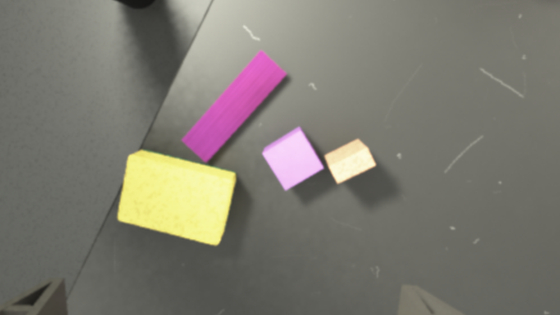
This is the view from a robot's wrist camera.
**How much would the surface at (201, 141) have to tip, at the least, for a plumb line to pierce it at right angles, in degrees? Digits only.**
0

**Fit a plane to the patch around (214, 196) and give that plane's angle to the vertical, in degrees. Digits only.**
90

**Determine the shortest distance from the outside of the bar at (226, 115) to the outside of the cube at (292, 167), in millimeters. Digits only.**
30

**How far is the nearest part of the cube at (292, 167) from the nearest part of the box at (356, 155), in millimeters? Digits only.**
5

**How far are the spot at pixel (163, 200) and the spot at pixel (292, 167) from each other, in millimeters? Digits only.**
113

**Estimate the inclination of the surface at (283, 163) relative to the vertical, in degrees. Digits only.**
90

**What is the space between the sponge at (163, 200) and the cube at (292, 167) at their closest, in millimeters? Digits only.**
34

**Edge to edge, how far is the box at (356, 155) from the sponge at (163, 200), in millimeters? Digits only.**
80

